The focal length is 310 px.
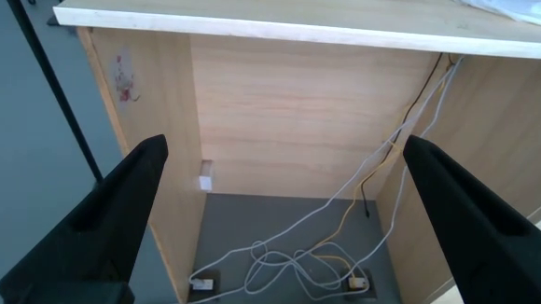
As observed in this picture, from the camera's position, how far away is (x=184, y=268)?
0.964 m

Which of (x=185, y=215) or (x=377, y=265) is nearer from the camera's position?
(x=185, y=215)

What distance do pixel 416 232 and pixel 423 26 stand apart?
34.35 inches

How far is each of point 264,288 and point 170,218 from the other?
52.4cm

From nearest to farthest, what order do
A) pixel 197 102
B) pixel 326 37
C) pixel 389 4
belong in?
pixel 326 37
pixel 389 4
pixel 197 102

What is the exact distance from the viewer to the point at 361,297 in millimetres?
1111

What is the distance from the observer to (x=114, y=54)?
0.404m

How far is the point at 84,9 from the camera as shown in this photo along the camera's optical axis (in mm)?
307

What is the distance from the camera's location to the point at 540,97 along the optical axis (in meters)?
0.640

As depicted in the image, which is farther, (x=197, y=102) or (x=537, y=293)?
(x=197, y=102)

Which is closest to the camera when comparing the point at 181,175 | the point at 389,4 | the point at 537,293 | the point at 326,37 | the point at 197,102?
the point at 537,293

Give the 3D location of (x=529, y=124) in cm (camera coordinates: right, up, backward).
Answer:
(54.3, 5.8, -66.1)

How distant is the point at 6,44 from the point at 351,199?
2.199m

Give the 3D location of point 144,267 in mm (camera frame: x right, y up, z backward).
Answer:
(-434, -399, -1062)

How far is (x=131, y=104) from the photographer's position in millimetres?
472

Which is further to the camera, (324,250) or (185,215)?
(324,250)

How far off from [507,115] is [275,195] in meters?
0.869

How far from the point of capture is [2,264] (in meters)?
1.070

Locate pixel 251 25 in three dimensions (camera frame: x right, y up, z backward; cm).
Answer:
(-1.9, 12.7, -31.7)

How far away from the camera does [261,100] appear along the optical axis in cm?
100.2

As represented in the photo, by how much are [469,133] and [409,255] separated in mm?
482

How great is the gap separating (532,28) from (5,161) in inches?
70.07

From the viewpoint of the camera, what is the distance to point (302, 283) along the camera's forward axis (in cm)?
112.2
